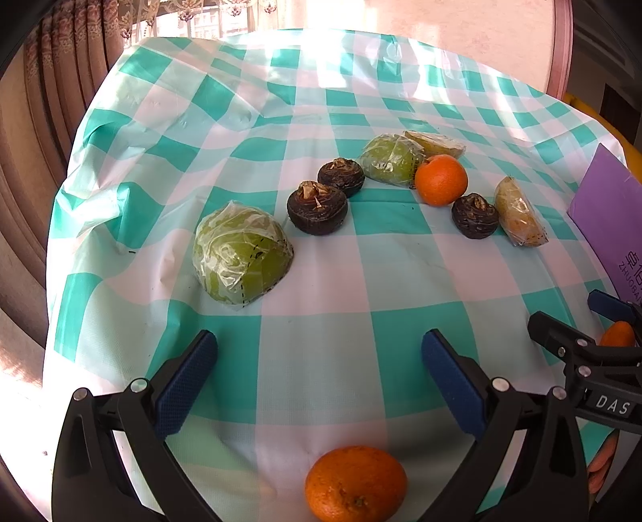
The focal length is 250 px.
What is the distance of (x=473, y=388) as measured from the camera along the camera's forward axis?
62 mm

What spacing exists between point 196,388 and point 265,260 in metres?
0.07

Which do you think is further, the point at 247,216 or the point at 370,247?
the point at 370,247

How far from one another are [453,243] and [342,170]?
98 mm

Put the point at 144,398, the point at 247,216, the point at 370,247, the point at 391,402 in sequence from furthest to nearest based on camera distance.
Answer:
the point at 370,247 > the point at 247,216 > the point at 391,402 > the point at 144,398

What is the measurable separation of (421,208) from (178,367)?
18.9 cm

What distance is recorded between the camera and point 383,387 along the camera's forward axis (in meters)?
0.10

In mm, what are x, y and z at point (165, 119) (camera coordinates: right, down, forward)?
(-181, -170, 212)

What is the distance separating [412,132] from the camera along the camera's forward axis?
21.7 cm

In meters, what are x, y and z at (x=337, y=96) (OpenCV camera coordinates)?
(0.034, -0.312, 0.385)

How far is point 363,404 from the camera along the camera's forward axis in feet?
0.31

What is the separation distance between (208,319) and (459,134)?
43.1cm

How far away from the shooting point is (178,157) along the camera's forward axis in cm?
22.8

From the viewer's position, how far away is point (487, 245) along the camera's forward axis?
156 mm

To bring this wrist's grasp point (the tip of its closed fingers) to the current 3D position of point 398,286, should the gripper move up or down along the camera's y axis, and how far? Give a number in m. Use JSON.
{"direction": "up", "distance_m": 0.022}

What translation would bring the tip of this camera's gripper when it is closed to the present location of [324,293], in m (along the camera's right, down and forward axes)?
(0.003, -0.019, 0.002)

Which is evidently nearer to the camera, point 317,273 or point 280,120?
point 317,273

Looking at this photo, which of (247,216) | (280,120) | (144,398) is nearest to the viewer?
(144,398)

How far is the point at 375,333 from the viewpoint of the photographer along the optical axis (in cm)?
11.7

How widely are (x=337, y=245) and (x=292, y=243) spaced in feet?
0.09

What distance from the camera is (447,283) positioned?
0.444ft

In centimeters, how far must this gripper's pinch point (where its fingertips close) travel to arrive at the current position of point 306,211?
7.0

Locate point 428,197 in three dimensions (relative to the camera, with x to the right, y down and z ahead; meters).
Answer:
(0.082, -0.051, 0.170)

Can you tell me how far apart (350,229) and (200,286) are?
0.336 feet

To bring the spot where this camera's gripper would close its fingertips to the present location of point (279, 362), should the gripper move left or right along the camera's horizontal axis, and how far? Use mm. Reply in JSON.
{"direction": "left", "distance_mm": 18}

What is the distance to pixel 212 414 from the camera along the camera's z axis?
89 millimetres

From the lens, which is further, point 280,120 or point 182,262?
point 280,120
